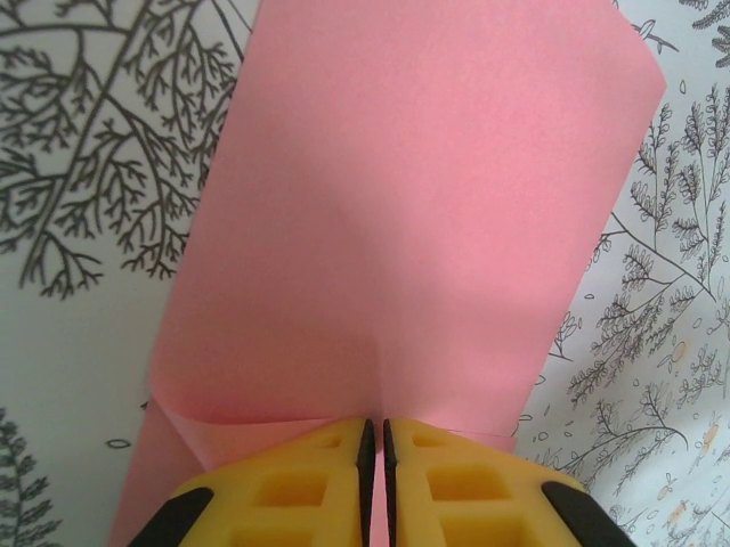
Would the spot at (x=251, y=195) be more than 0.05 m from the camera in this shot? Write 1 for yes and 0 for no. 1
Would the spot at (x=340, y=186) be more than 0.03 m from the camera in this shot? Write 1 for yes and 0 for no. 1
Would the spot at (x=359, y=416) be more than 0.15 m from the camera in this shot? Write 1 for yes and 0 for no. 0
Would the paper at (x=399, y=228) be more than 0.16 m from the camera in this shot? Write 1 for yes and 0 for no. 0
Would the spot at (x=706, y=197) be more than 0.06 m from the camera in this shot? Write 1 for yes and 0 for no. 1
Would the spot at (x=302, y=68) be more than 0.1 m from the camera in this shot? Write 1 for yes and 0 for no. 0
